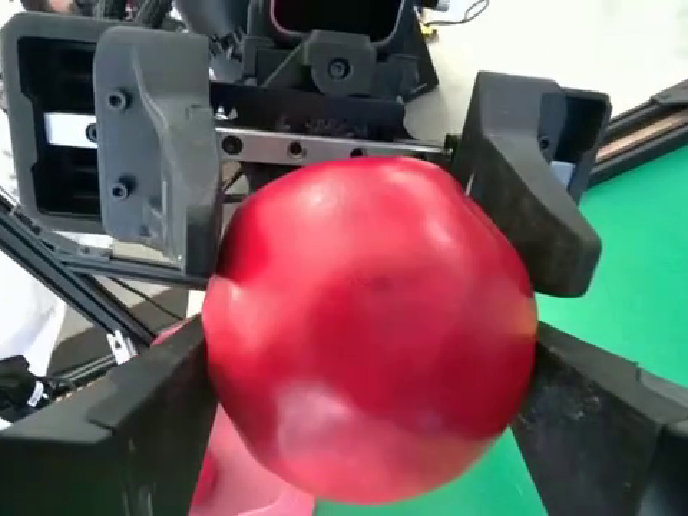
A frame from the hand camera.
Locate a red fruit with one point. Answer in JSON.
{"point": [373, 330]}
